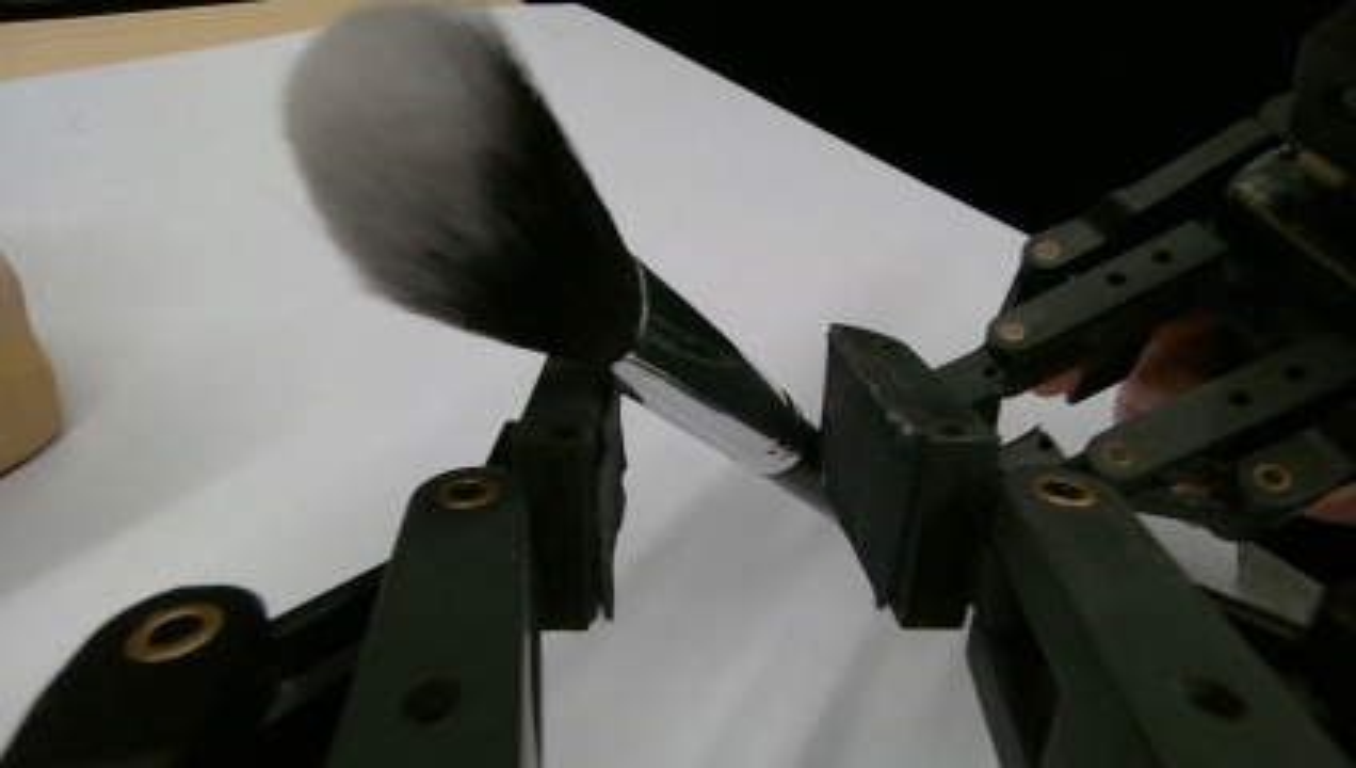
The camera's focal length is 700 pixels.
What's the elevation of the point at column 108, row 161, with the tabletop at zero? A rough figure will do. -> ~0mm
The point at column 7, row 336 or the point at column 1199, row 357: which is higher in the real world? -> the point at column 1199, row 357
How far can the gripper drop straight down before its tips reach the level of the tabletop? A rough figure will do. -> ~100mm
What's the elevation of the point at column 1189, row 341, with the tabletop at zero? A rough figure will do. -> ~102mm
